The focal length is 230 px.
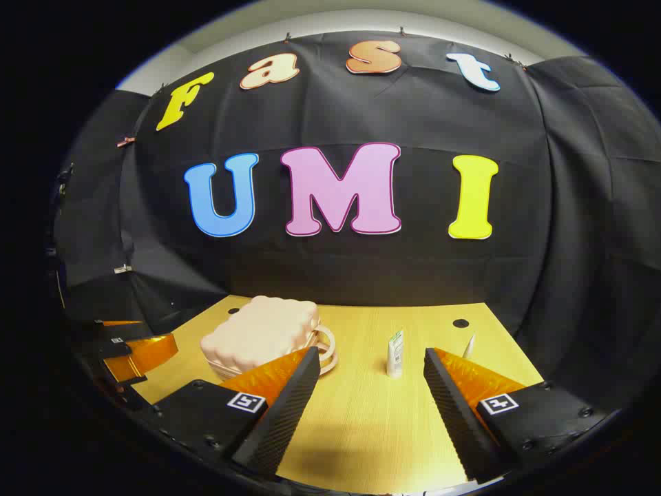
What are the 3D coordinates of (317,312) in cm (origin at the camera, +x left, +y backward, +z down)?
(3.9, -58.1, 19.8)

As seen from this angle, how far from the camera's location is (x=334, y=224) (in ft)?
2.197

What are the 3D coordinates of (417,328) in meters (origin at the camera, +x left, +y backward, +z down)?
(-0.266, -0.613, 0.289)

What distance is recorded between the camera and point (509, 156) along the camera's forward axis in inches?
20.31

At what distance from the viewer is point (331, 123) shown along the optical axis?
595 millimetres

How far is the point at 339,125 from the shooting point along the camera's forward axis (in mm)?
594

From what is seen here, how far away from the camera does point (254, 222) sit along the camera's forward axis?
2.360 feet

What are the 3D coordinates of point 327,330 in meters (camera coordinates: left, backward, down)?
(0.014, -0.527, 0.236)

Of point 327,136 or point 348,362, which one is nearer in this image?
point 348,362

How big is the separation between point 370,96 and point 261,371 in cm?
79.3

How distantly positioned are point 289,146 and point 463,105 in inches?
24.01

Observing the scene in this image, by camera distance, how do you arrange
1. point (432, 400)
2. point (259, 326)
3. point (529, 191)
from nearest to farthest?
1. point (432, 400)
2. point (259, 326)
3. point (529, 191)

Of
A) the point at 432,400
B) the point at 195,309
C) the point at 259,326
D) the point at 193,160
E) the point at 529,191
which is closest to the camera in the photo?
the point at 432,400

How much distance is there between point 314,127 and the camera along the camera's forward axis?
605 mm

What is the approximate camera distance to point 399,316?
2.297 ft

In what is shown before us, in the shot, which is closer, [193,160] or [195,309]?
[193,160]

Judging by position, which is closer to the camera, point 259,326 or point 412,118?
point 259,326

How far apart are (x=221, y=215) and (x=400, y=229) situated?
612mm

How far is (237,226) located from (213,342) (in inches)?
17.74

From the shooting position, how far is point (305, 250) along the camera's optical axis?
0.728 metres

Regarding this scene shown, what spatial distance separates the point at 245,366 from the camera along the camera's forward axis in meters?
0.349

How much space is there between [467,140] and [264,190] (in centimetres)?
68.7

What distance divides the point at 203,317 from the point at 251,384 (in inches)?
31.56
